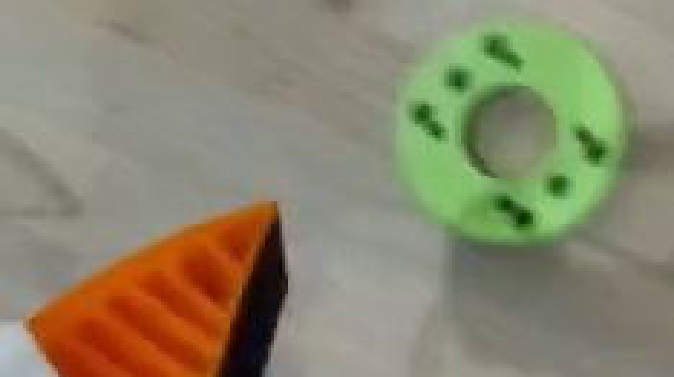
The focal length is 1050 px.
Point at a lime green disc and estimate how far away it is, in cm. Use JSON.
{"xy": [502, 208], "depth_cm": 40.9}
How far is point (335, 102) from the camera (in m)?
0.435
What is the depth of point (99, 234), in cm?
44.9
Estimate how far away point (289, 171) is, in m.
0.438
